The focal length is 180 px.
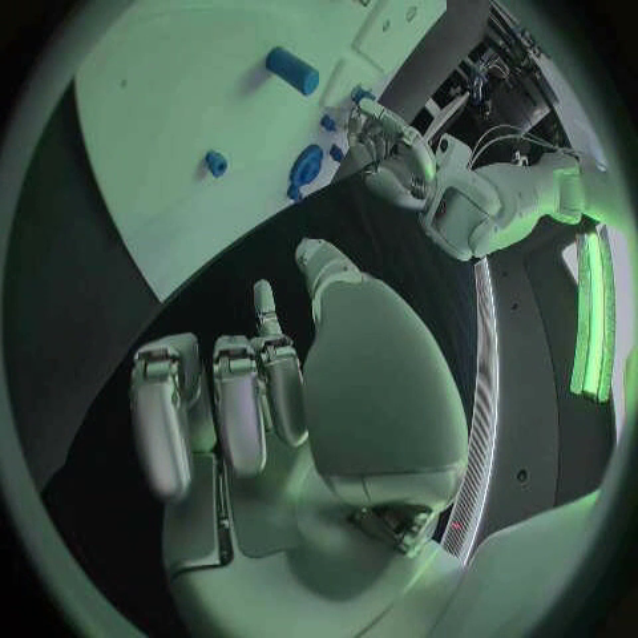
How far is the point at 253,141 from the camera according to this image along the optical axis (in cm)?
13.2

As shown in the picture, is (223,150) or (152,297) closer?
(223,150)

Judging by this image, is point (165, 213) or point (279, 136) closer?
point (165, 213)

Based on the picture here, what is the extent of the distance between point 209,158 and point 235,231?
13.8cm

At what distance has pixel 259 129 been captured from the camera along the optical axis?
12.5 cm

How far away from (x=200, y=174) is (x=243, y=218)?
0.119 meters

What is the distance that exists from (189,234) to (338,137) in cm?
26.7

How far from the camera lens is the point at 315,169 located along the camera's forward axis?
24.5 centimetres

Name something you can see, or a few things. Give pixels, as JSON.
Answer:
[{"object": "board", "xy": [160, 118]}]

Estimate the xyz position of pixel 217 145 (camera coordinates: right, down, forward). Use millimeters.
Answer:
(-75, -108, 103)

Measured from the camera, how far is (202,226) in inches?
6.48

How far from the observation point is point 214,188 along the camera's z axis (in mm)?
139

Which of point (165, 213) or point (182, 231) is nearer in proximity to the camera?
point (165, 213)

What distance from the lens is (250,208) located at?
22.2 cm

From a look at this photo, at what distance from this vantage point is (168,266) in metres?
0.154

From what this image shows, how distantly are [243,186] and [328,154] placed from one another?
0.188 m

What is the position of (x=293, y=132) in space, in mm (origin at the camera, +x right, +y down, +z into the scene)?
(-24, -173, 164)

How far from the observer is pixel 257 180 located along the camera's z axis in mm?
187
